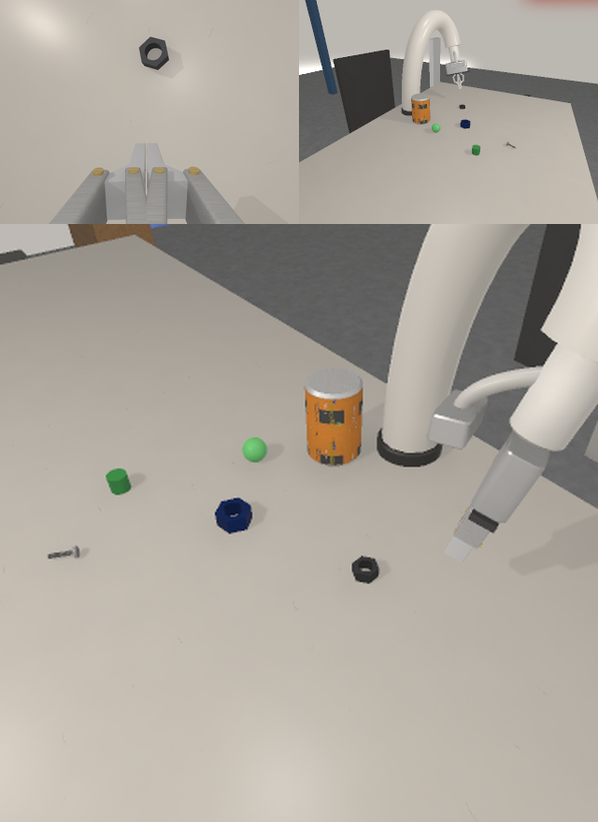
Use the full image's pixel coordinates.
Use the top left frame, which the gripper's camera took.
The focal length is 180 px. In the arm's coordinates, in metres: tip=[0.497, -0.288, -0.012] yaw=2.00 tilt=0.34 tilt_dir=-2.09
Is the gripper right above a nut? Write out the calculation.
Nut: pixel (149, 46)
Where the gripper would land: (159, 142)
Gap right in the picture ≈ -0.008 m
Gap up in the picture ≈ 0.095 m
Picture right, in the arm's axes = (cos(yaw), sin(yaw)) = (cos(2.00), sin(2.00)) = (-0.416, 0.909)
Picture up, in the arm's axes = (-sin(yaw), cos(yaw)) = (-0.909, -0.416)
Move = gap right · picture right + gap up · picture up = -0.008 · (-0.416, 0.909) + 0.095 · (-0.909, -0.416) = (-0.083, -0.047) m
New position = tip + move = (0.497, -0.288) + (-0.083, -0.047) = (0.414, -0.335) m
Distance to move = √((-0.083)² + (-0.047)²) = 0.095 m
Lined up (within 0.02 m)? 0.095 ≥ 0.02, so no
